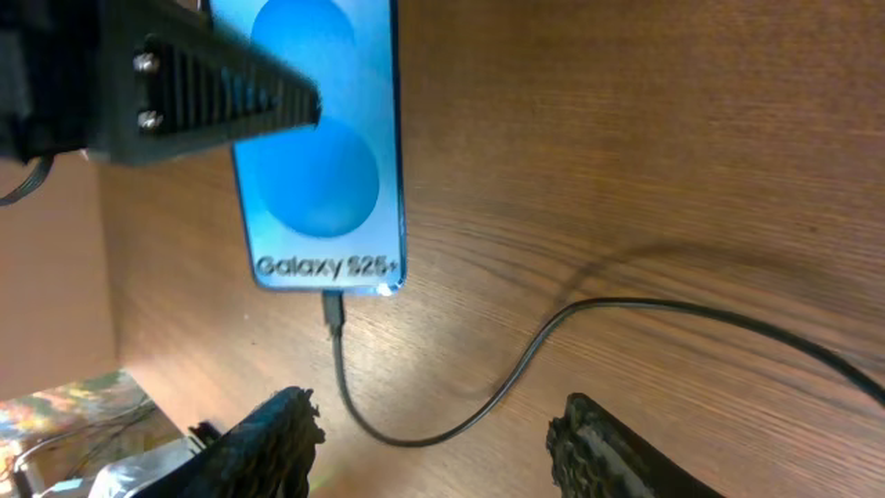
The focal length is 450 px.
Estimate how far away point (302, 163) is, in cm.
20.4
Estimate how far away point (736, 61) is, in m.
0.188
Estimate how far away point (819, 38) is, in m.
0.171
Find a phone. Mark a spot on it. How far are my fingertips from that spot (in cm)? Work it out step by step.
Where the fingertips would meet: at (437, 412), depth ≈ 9.5 cm
Phone: at (318, 173), depth ≈ 20.4 cm
Forward = object depth - fingertip depth = 20.4 - 9.5 = 10.9 cm
Right of the fingertips ≈ -5.4 cm
Down from the fingertips ≈ -6.8 cm
Straight-line distance = √(forward² + right² + down²) = √(10.9² + (-5.4)² + (-6.8)²) = 13.9 cm
